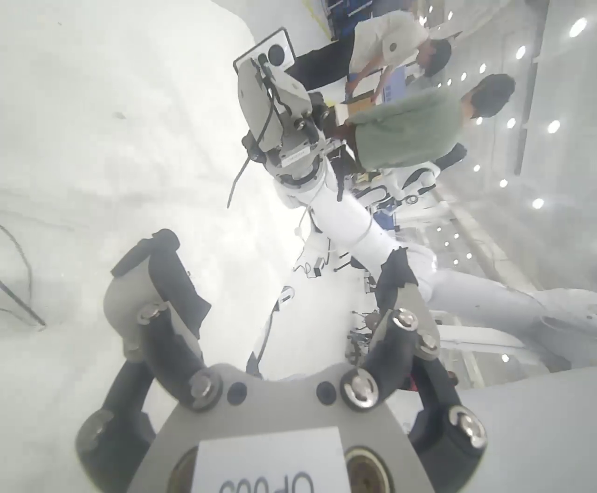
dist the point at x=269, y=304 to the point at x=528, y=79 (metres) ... 6.25
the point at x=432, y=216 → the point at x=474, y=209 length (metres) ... 0.91
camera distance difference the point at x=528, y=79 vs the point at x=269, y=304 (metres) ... 3.24
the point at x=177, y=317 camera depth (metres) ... 0.08
